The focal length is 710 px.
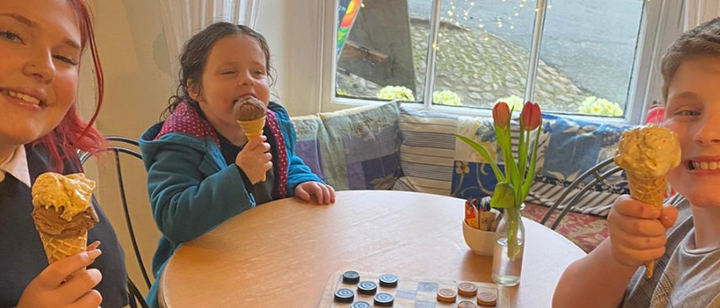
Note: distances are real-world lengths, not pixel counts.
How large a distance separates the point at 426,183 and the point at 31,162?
202cm

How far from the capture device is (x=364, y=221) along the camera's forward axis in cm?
203

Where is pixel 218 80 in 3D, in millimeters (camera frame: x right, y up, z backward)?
(-410, 213, -2065)

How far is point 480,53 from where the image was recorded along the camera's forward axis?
129 inches

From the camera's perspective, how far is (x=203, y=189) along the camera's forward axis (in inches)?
72.7

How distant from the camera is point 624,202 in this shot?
1.16 meters

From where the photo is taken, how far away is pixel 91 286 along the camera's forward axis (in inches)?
40.5

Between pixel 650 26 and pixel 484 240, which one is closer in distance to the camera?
pixel 484 240

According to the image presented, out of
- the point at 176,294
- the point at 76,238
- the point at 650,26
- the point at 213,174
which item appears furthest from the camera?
the point at 650,26

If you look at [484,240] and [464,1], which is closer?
[484,240]

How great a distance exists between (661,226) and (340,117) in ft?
6.78

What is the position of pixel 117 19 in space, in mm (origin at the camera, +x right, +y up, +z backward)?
(-973, 538, -2876)

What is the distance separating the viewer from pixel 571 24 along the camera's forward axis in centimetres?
319

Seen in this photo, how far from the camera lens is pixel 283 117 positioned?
7.81 ft

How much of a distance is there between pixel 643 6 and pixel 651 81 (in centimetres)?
33

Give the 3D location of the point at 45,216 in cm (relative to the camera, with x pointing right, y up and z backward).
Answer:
(-46, -9, -103)

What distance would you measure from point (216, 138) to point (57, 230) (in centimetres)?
109

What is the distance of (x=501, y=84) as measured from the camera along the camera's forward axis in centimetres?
332

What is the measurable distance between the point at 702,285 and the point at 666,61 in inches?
15.0

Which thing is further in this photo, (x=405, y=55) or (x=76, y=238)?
(x=405, y=55)

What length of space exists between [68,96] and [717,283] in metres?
1.09

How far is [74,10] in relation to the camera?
127 centimetres

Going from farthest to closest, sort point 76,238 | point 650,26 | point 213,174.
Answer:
1. point 650,26
2. point 213,174
3. point 76,238
